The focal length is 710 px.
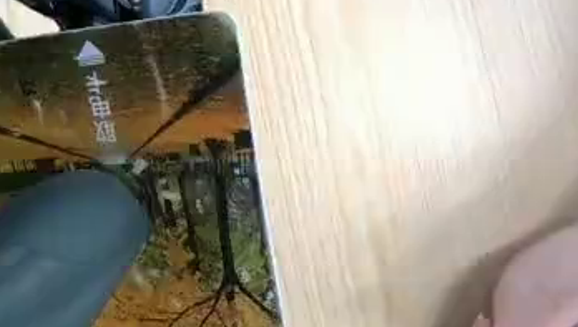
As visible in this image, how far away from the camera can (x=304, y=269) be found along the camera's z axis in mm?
265

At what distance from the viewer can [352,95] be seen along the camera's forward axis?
0.304 m

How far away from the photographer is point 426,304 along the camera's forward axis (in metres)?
0.303

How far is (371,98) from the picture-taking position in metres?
0.311

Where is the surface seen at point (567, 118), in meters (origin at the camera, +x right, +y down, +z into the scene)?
(0.144, -0.025, 0.412)

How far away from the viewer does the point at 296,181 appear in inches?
10.72

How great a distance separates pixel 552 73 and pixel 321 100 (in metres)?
0.177

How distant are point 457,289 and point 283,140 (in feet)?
0.339

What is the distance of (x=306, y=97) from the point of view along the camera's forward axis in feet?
0.938

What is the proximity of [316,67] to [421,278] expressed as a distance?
9.4 centimetres

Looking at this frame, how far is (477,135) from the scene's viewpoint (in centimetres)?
35.6

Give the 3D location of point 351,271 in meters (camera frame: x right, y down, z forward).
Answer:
(0.022, 0.040, 0.280)

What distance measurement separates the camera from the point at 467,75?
1.186ft

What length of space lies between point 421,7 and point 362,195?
0.107 m

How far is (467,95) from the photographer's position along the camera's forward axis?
0.358m

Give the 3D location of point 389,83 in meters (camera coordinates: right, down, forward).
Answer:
(0.042, -0.035, 0.322)

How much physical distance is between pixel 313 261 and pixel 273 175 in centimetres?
3.5
